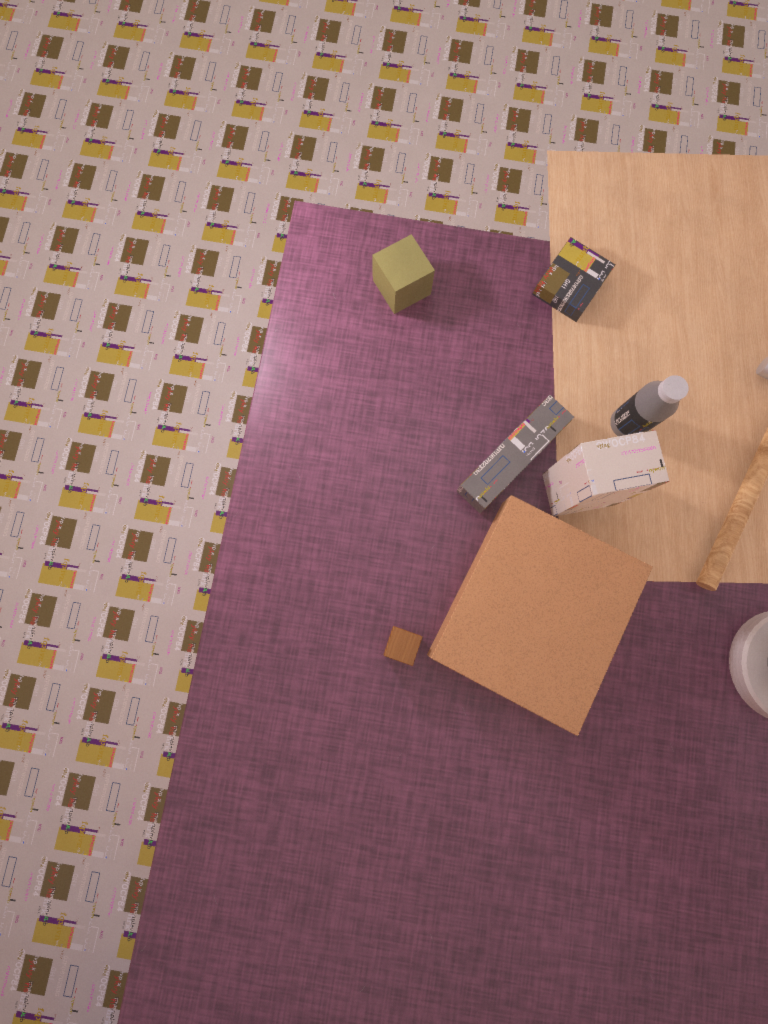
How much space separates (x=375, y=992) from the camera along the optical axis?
2.319 ft

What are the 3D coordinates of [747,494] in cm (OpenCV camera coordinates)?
(48.4, -2.3, 78.4)

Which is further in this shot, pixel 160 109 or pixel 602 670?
pixel 160 109

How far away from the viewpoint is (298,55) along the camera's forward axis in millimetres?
1775

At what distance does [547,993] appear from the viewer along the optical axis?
708 mm

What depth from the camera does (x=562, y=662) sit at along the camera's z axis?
714 millimetres

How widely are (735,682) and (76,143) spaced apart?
2.103 m

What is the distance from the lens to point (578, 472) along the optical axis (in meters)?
0.679

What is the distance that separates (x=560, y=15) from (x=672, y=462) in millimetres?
1765

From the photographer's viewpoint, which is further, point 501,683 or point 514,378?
point 514,378

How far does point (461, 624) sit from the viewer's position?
28.35 inches

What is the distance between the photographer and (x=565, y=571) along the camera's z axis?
73.2cm

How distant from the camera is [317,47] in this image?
1.780 metres

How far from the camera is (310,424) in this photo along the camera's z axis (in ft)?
2.691

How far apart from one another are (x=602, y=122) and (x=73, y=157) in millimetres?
1556

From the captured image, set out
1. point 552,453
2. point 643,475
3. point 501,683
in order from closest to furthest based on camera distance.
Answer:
point 643,475, point 501,683, point 552,453

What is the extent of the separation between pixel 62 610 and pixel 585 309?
1.399 metres

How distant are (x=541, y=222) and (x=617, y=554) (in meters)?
1.313

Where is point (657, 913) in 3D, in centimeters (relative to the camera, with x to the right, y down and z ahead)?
(33.6, 49.3, 72.4)

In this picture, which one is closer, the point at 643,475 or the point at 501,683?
the point at 643,475

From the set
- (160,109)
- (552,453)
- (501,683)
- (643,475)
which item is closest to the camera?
(643,475)

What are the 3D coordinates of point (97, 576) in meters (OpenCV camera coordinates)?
(-0.738, 0.166, 1.518)

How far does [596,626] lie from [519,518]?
0.527 ft
